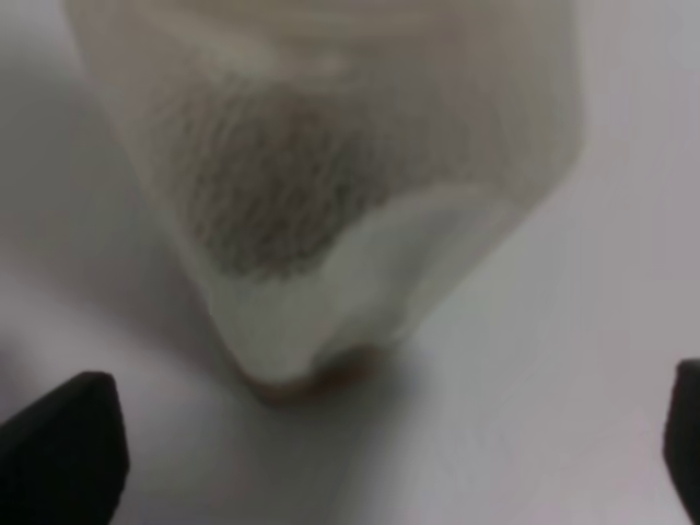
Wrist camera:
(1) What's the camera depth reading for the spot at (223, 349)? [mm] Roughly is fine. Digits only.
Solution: 146
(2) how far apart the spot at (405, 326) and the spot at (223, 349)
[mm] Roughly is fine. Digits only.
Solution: 41
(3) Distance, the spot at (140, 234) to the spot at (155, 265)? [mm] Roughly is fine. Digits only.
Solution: 8
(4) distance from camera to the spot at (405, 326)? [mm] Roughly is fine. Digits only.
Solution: 154
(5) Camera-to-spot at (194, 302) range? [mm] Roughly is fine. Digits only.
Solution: 149
